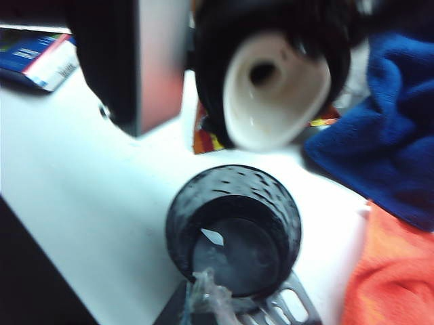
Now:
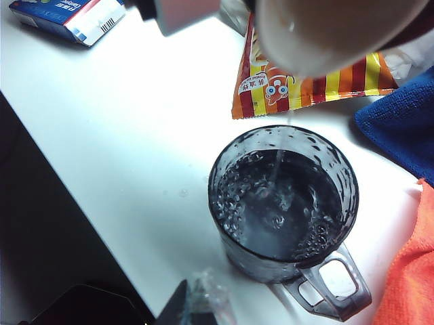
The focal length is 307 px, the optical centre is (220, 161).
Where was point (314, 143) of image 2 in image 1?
[262, 178]
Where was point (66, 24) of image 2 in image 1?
[24, 72]
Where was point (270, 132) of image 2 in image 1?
[223, 170]
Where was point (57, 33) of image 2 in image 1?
[17, 80]
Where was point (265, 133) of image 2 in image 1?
[219, 171]
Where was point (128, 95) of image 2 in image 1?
[90, 138]
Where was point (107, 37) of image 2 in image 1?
[68, 82]
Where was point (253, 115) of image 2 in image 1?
[213, 149]
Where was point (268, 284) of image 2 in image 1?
[235, 316]
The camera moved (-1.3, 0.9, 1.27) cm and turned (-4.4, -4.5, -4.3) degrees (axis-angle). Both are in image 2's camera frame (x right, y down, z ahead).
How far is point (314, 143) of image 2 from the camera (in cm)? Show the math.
Same point in image 1: (262, 178)
Lens distortion: small
Corrected for the turn = (262, 178) rotated by (4.4, 4.5, 4.3) degrees = (286, 159)
Shift in x = 286 - 314 = -28 px
Pixels from centre = 286 - 220 = 66 px
Depth = (focal length * move right - pixels from centre * move ahead) / shift = (307 * (-1.3) - 66 * 1.27) / (-28) = (-399.1 - 83.82) / (-28) = -482.92 / (-28) = 17.2 cm
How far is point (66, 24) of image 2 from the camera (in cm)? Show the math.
Same point in image 1: (24, 72)
Lens distortion: small
Corrected for the turn = (24, 72) rotated by (4.4, 4.5, 4.3) degrees = (60, 37)
Shift in y = 37 - 24 = 13 px
Pixels from centre = 37 - 161 = -124 px
Depth = (focal length * move down - pixels from centre * move ahead) / shift = (307 * 0.9 - (-124) * 1.27) / 13 = (276.3 - (-157.48)) / 13 = 433.78 / 13 = 33.4 cm
